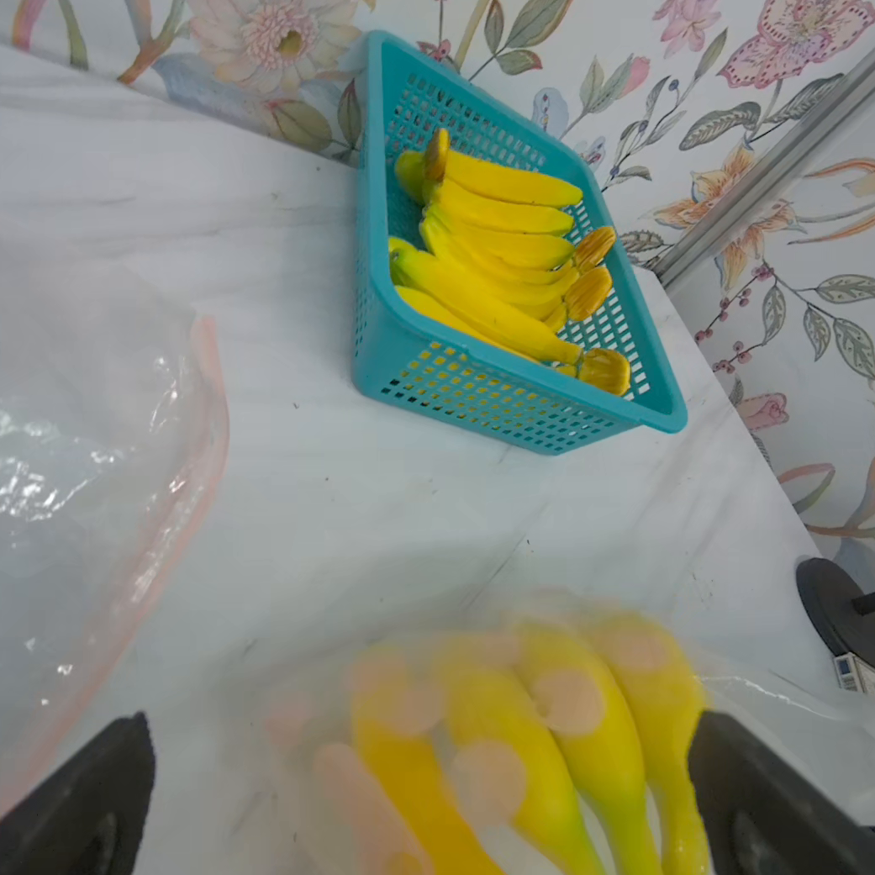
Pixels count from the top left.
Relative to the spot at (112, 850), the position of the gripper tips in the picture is higher.
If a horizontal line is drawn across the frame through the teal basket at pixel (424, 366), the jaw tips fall below it.
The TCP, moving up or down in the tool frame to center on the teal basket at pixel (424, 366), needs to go 1.6 inches down.
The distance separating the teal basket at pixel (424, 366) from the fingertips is 10.8 inches.
